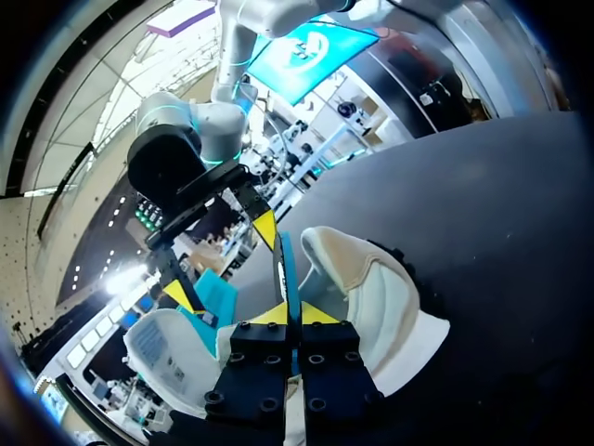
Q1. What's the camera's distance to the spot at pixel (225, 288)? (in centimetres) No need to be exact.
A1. 62 centimetres

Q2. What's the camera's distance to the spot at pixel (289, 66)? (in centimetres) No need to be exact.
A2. 105 centimetres

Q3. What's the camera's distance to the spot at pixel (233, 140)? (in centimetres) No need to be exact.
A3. 32 centimetres

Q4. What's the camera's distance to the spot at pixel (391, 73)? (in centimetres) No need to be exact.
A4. 109 centimetres

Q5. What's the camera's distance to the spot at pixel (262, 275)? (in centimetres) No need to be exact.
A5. 57 centimetres

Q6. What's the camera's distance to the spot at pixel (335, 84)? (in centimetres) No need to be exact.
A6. 268 centimetres

